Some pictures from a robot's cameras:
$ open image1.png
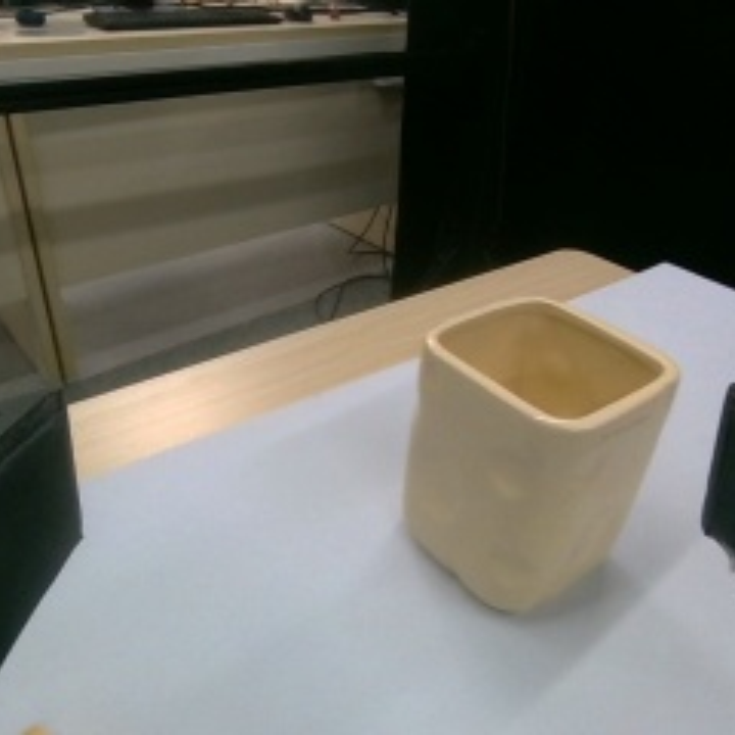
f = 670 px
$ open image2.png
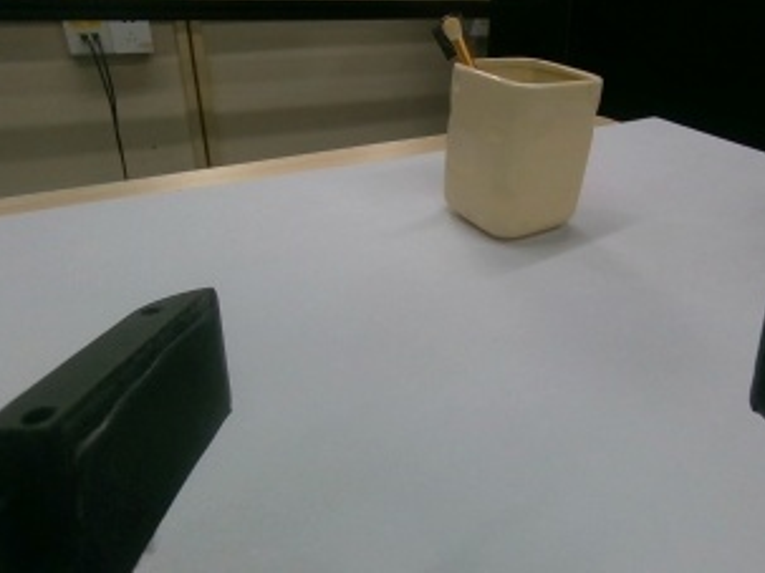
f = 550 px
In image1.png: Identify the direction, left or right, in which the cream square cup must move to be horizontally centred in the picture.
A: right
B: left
B

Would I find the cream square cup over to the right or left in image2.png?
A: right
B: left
A

